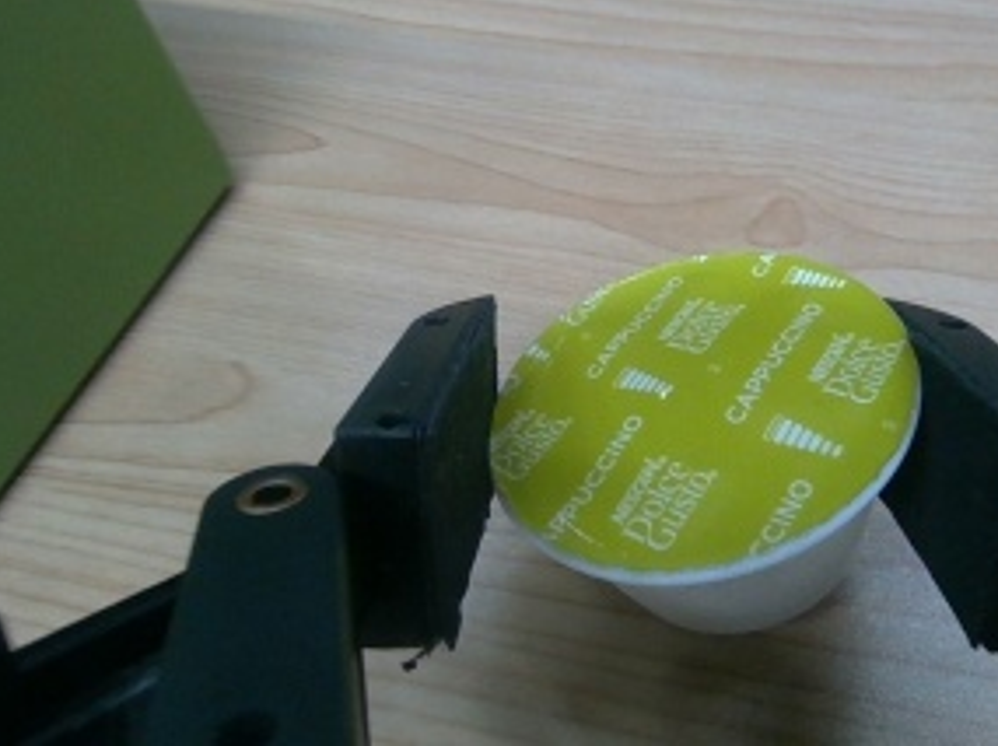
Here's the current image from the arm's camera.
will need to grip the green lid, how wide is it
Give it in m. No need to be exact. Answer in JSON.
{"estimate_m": 0.05}

